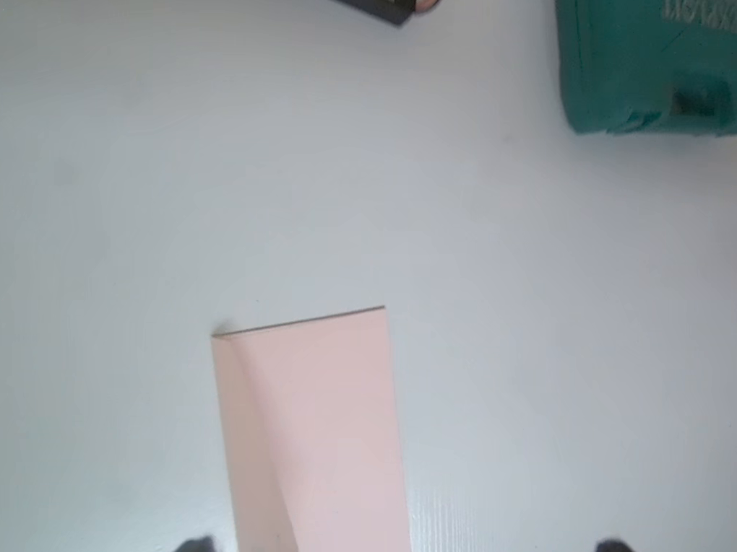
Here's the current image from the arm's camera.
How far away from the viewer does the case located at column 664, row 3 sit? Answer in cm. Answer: approx. 36.7 centimeters
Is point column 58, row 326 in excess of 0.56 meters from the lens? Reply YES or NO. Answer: NO
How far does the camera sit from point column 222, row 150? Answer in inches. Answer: approx. 11.1 inches
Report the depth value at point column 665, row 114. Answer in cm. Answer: approx. 36.8 centimeters
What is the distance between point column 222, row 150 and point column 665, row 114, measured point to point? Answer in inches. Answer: approx. 13.0 inches
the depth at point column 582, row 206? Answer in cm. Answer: approx. 40.1 centimeters
